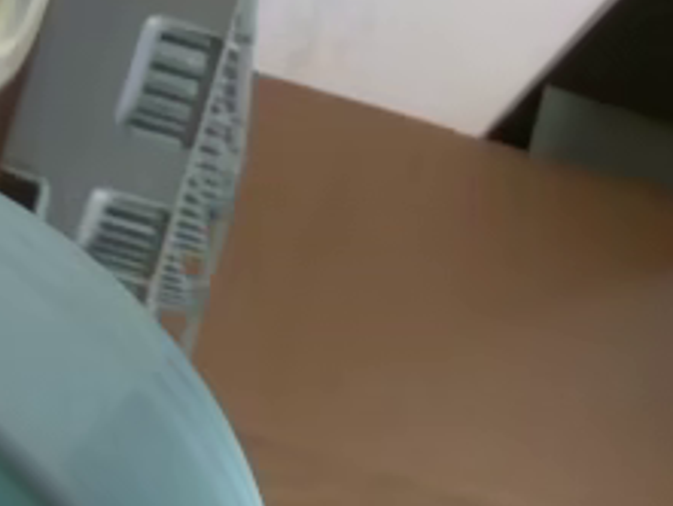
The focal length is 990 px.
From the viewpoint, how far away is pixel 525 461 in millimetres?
1146

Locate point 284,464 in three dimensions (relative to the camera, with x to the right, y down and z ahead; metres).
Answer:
(-0.060, 0.241, 1.106)

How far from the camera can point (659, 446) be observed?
1.17 m

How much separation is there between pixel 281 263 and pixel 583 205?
362 mm

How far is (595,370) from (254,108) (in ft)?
1.64

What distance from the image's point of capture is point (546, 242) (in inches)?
46.53

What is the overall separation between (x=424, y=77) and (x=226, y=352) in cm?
37.4

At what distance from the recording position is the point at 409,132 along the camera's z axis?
3.860 ft

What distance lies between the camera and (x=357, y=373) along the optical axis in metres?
1.13

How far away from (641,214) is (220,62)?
2.622ft

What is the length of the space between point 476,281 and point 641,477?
0.982 feet

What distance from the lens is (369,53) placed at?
1073mm

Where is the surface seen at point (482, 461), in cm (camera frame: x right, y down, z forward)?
(16.7, 24.2, 113.9)

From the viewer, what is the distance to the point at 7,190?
19.36 inches

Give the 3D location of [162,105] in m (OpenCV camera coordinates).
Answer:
(-0.090, -0.075, 0.512)

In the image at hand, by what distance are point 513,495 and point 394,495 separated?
0.14 m

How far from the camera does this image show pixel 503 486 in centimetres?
113.9

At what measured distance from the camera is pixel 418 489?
112.5cm
